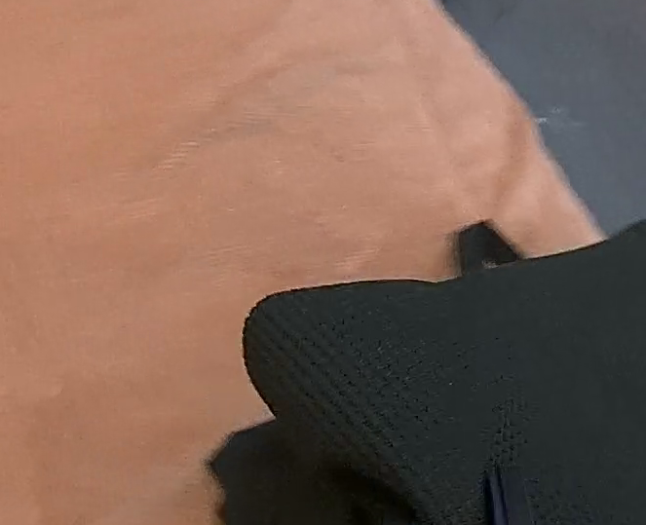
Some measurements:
point 187,288 / the orange bedspread seen at 8,160 distance: 91 mm
range offset point 590,93 behind the orange bedspread seen at 8,160: 896 mm
point 624,207 depth: 1078 mm
depth of point 19,3: 247 mm
point 98,205 camera depth: 224 mm
point 251,412 camera depth: 200 mm
depth at point 139,182: 237 mm
